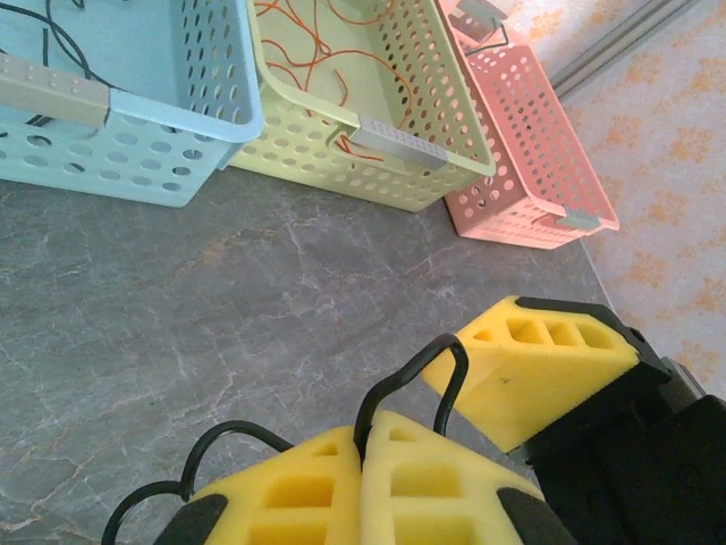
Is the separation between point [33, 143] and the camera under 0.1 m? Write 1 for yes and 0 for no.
0

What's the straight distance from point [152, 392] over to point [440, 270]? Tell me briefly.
Around 0.258 m.

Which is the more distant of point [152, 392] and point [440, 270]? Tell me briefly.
Point [440, 270] is further.

